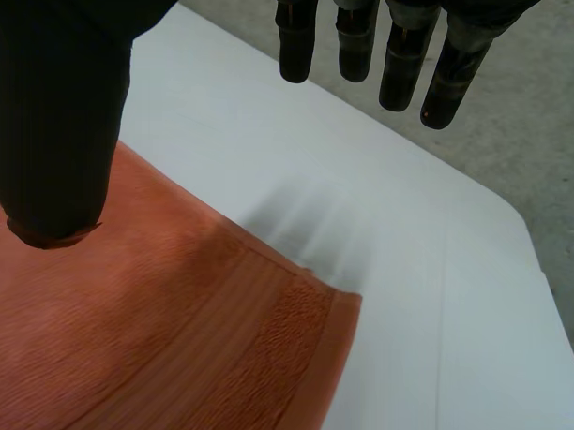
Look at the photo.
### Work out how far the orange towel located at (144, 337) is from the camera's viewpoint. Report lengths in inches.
6.7

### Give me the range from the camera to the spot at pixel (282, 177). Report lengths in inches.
12.7

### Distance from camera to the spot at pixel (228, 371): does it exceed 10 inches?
no

